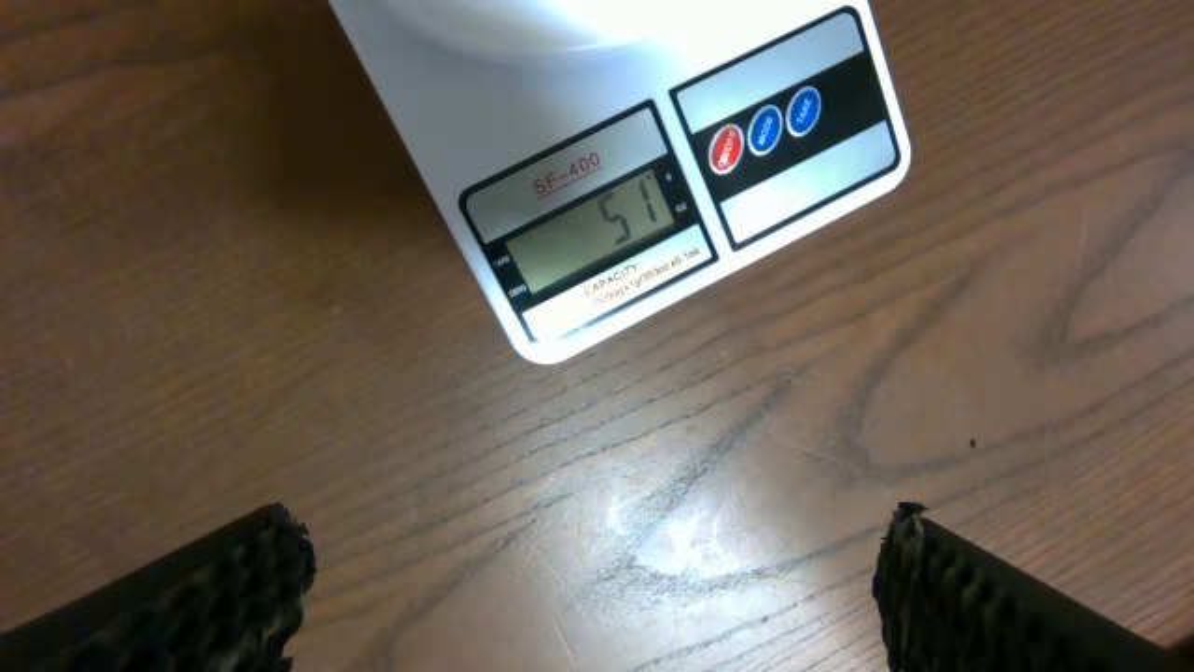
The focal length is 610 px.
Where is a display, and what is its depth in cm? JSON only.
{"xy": [594, 230], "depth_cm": 19.1}
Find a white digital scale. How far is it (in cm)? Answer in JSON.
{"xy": [637, 150], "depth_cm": 18.7}
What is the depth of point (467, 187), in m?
0.18
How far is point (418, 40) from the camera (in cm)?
17.1
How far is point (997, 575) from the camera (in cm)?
7.4
